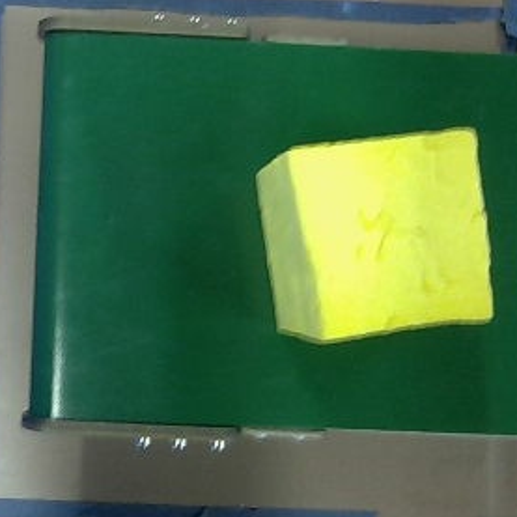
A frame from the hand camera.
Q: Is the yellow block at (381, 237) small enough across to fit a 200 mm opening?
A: Yep.
